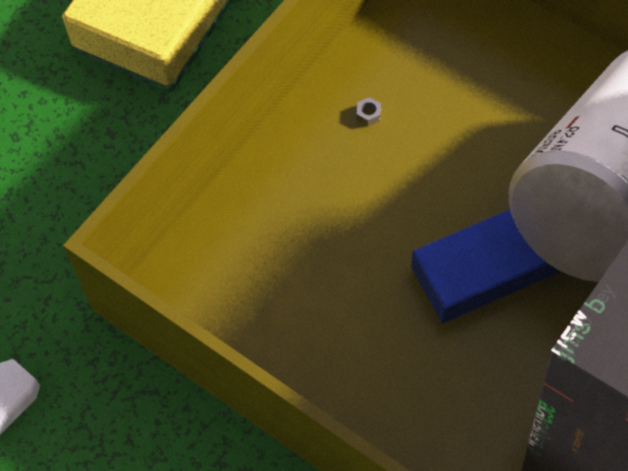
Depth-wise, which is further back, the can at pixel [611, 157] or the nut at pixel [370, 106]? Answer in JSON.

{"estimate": "nut"}

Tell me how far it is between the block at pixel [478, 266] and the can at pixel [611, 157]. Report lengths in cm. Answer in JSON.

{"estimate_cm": 9.6}

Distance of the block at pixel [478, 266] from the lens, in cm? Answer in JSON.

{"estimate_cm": 63.8}

